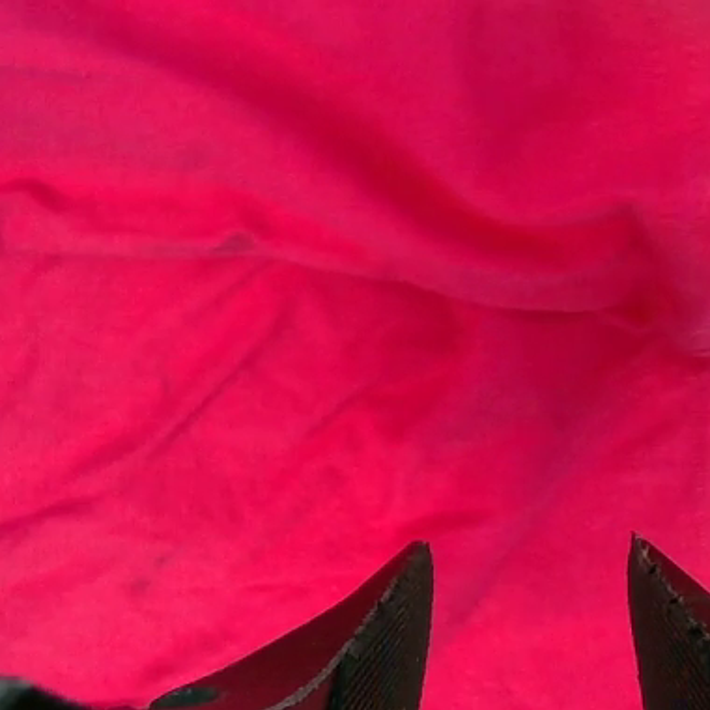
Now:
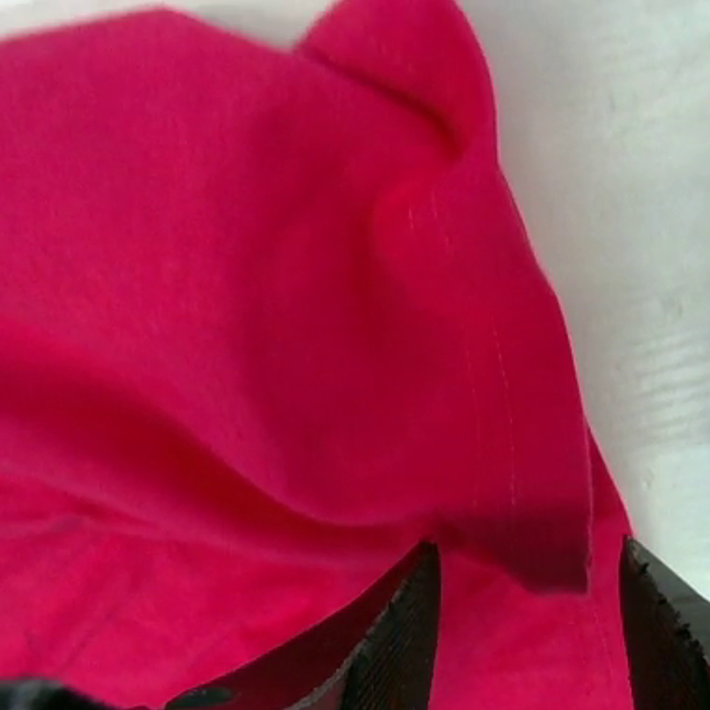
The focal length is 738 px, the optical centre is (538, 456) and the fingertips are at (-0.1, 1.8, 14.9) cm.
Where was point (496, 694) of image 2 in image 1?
[605, 497]
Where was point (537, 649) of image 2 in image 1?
[654, 449]
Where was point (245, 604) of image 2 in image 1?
[380, 364]
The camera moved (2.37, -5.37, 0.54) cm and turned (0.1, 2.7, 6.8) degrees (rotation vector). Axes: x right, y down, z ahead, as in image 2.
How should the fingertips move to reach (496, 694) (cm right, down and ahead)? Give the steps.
Match in image 1: (605, 497)
Lens distortion: small
Corrected for the turn = (605, 497) rotated by (-0.1, -2.7, -6.8) degrees = (575, 492)
Parallax in y = 492 − 694 = -202 px
Pixels from centre = 492 − 456 = 36 px
Depth = (focal length × move down − pixels from centre × move ahead) / parallax = (738 × (-5.37) − 36 × 0.54) / (-202) = (-3963.06 − 19.44) / (-202) = -3982.5 / (-202) = 19.7 cm
Right of the camera = (x − centre x) × depth / focal length = (496 − 538) × 19.7 / 738 = -1.1 cm
Down from the camera = (y − centre y) × depth / focal length = (694 − 456) × 19.7 / 738 = 6.4 cm
Offset = (right, down, depth) − fingertips = (-1.1, 6.4, 19.7) − (-0.1, 1.8, 14.9) = (-1.0, 4.6, 4.8) cm
Is that point where the fingertips would close? no
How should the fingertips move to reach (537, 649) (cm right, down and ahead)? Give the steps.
Match in image 1: (654, 449)
Lens distortion: small
Corrected for the turn = (654, 449) rotated by (-0.1, -2.7, -6.8) degrees = (617, 439)
Parallax in y = 439 − 649 = -210 px
Pixels from centre = 439 − 456 = -17 px
Depth = (focal length × move down − pixels from centre × move ahead) / parallax = (738 × (-5.37) − (-17) × 0.54) / (-210) = (-3963.06 − (-9.18)) / (-210) = -3953.88 / (-210) = 18.8 cm
Right of the camera = (x − centre x) × depth / focal length = (537 − 538) × 18.8 / 738 = 0.0 cm
Down from the camera = (y − centre y) × depth / focal length = (649 − 456) × 18.8 / 738 = 4.9 cm
Offset = (right, down, depth) − fingertips = (0.0, 4.9, 18.8) − (-0.1, 1.8, 14.9) = (0.1, 3.1, 3.9) cm
Is that point where the fingertips would close? no
